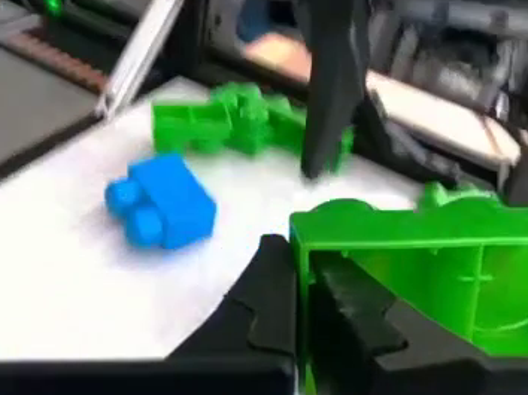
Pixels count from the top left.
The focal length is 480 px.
**How far apart are the green block at pixel (522, 275) and the blue block at pixel (158, 200) in real space, point to point? No need to be exact.**
247 mm.

**Give your best guess for how wide the blue block at pixel (158, 200) is. No need to be exact.**
61 mm.

**What's the camera depth reading for the green block at pixel (522, 275)? No need to be exact.**
110 mm.

**distance from camera to the blue block at pixel (158, 200)? No need to be exact.**
325 mm.

